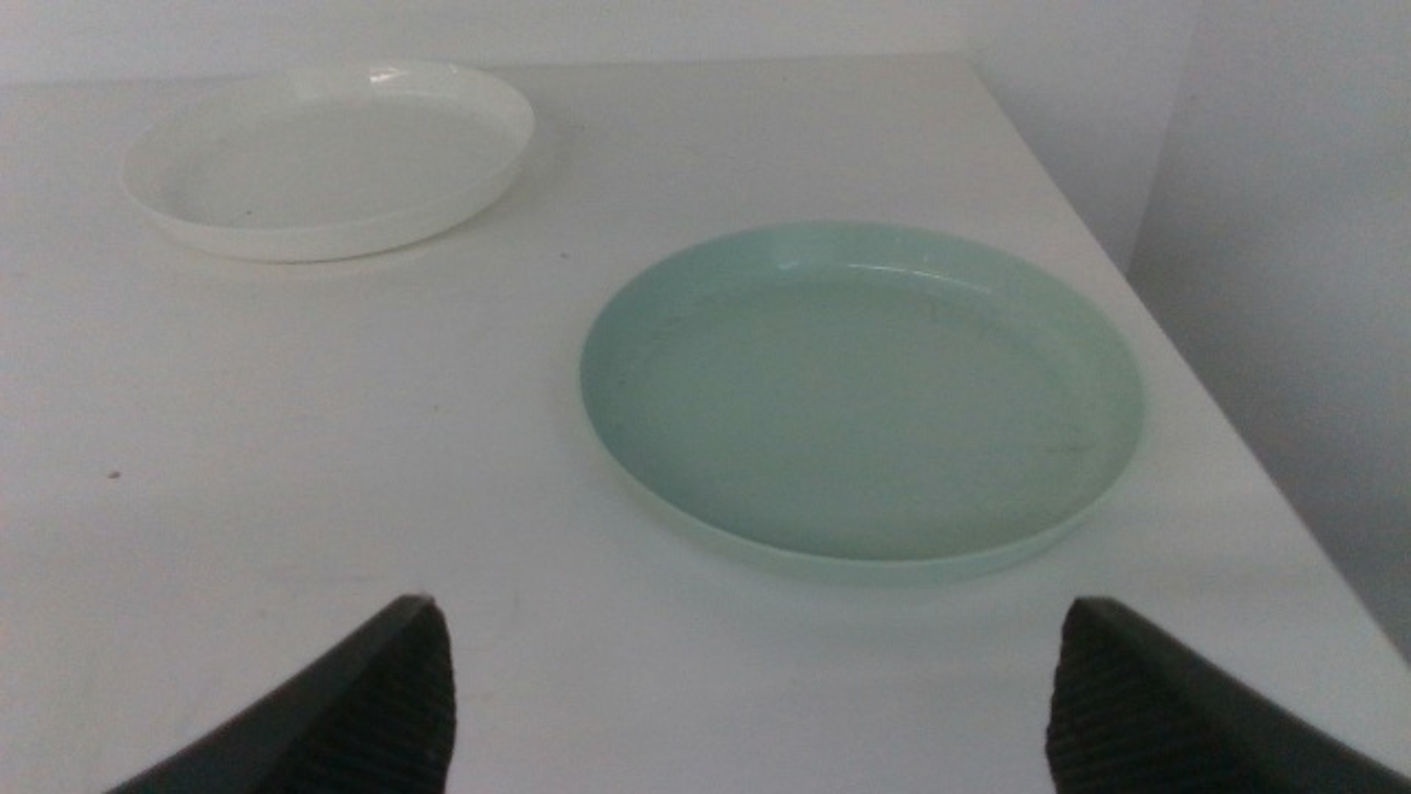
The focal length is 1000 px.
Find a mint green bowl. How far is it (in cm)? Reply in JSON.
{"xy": [865, 389], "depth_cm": 35.1}
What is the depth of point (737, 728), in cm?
25.3
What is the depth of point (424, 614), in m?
0.107
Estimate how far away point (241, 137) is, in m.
0.513
